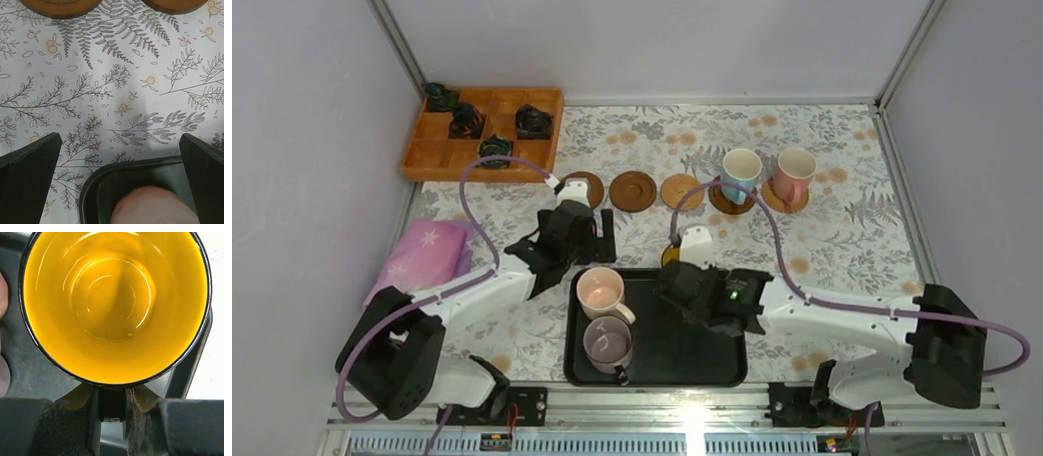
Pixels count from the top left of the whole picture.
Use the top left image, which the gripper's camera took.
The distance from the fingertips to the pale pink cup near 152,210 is 7 cm.
